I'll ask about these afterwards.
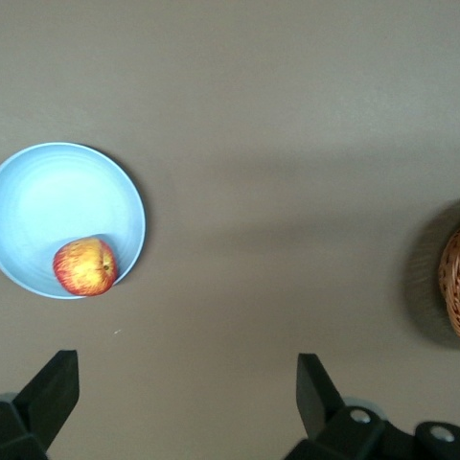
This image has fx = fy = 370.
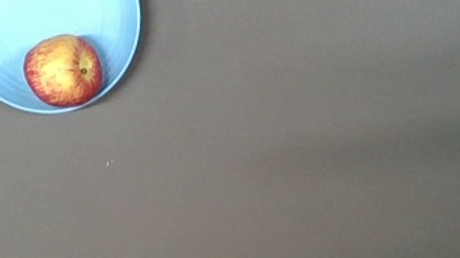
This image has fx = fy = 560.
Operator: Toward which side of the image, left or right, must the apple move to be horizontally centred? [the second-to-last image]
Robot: right
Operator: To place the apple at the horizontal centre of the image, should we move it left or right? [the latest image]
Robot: right
